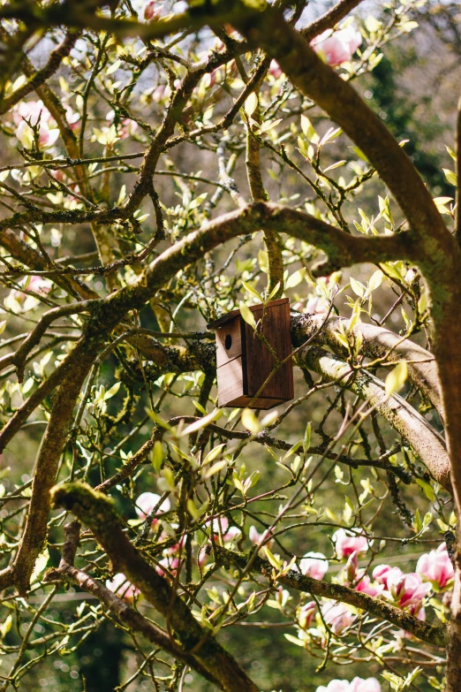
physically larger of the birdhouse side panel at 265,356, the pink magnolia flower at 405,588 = The birdhouse side panel.
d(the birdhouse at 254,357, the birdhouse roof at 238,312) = 12 centimeters.
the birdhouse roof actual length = 21 centimeters.
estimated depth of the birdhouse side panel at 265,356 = 234 centimeters.
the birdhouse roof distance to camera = 228 centimeters.
